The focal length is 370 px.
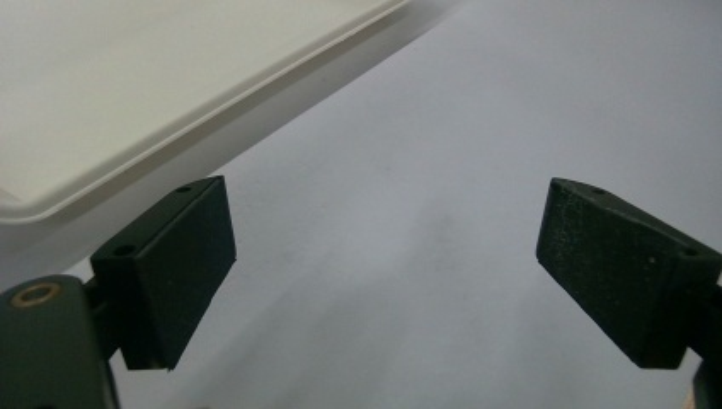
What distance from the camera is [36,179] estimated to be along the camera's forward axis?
15.1 cm

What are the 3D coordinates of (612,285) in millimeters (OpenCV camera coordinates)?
(52, 17, 75)

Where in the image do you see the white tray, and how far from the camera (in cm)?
(171,103), 17.8 cm

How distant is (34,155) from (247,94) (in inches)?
3.67

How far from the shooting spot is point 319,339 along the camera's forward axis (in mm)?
125

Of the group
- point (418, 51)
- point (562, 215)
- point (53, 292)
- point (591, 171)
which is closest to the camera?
point (53, 292)

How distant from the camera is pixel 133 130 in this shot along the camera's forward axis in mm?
168

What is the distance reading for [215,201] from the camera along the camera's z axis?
9.1 cm

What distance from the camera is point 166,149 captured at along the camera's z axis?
0.537 feet

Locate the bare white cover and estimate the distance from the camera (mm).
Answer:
[409,171], 166 mm

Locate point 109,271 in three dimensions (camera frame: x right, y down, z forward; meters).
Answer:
(-0.044, 0.012, 0.065)

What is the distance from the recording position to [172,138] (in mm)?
147

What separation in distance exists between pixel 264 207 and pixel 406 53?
12.4 centimetres

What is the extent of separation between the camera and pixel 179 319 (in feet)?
0.248

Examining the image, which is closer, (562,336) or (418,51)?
(562,336)

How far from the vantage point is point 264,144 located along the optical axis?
0.555 feet

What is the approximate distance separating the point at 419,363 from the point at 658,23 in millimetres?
282

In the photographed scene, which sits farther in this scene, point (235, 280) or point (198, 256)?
point (235, 280)

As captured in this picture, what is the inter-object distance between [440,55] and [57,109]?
7.75 inches
